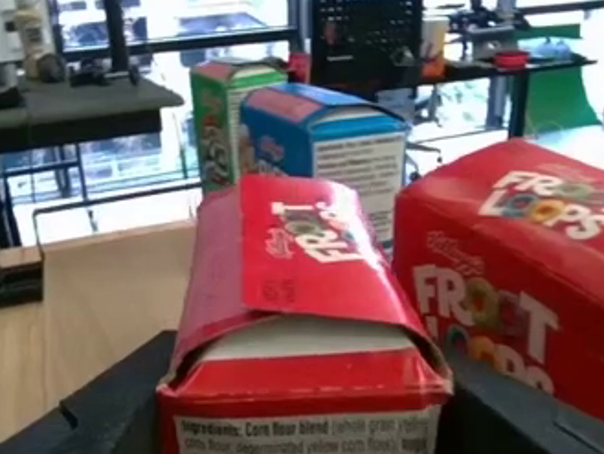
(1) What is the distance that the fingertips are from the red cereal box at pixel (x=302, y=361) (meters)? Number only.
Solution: 0.029
